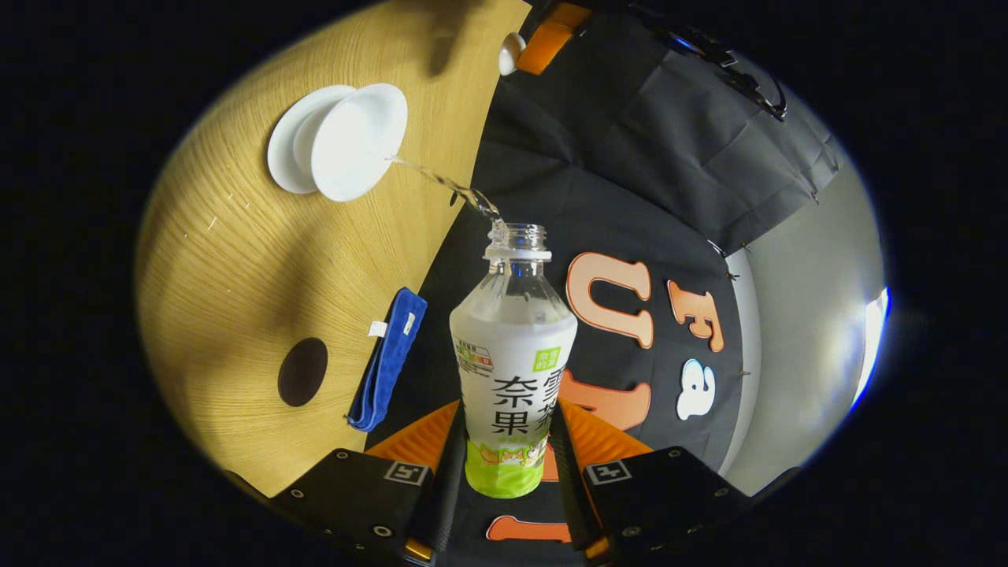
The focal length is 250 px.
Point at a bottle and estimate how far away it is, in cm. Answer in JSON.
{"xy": [513, 321], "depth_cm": 8.8}
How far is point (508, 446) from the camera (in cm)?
10.2
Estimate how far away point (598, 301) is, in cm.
65.2
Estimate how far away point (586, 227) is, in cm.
72.5
